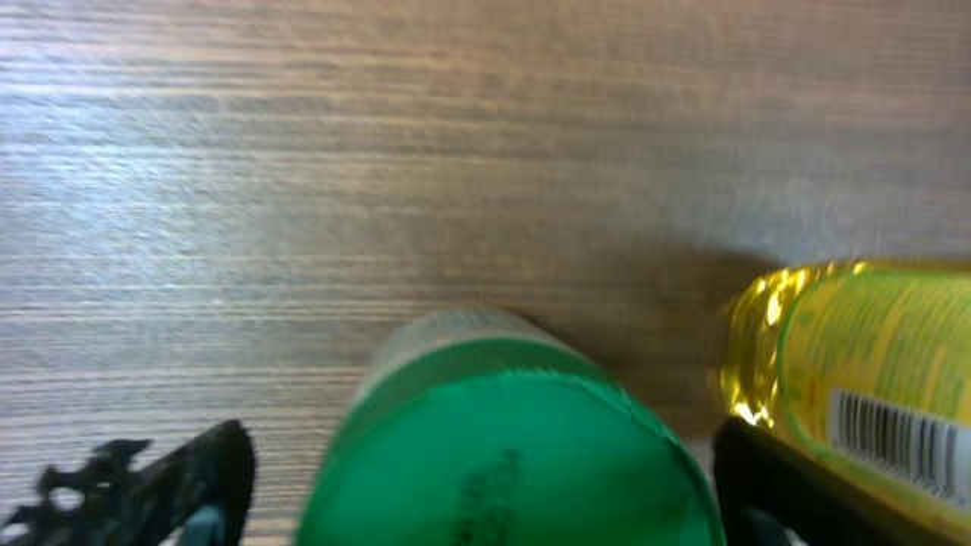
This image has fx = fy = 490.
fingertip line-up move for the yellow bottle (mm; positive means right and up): (84, 1)
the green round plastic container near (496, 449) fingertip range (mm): 26
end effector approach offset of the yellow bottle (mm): 20
